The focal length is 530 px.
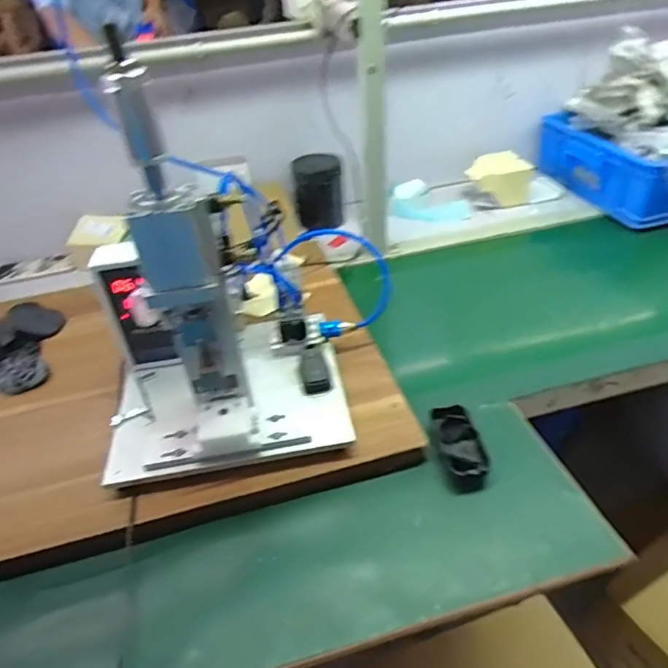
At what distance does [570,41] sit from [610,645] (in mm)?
1369

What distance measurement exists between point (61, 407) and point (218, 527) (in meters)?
0.319

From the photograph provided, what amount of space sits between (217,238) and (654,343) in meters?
0.689

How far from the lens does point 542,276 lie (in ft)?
3.628

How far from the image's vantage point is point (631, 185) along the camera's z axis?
112.1 centimetres

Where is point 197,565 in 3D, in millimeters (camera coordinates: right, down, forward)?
(-152, 257, 592)

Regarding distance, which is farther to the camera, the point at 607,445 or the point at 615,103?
the point at 607,445

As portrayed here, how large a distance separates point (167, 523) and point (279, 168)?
0.990 metres

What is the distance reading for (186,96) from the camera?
3.437 ft

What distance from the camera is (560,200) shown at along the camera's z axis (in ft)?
4.154

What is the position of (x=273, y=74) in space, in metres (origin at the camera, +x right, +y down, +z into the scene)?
(-0.127, -0.546, 1.122)

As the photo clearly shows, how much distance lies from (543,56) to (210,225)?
112.8 cm

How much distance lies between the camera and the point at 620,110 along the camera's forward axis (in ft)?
3.905

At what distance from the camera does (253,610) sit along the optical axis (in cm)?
55.3

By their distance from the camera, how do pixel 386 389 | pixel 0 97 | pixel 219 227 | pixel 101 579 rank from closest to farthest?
pixel 219 227
pixel 101 579
pixel 386 389
pixel 0 97

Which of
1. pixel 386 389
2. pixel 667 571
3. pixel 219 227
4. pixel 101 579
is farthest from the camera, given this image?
pixel 667 571

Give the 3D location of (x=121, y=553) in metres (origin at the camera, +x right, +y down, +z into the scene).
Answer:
(-0.241, 0.249, 0.603)

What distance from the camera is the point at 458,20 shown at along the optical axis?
1.144m

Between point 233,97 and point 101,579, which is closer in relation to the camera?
point 101,579

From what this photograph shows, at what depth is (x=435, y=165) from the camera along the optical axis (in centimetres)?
136.6

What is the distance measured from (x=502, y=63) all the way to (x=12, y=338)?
3.891ft

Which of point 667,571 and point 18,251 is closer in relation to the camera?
point 667,571

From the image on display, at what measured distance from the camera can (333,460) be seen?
653 millimetres
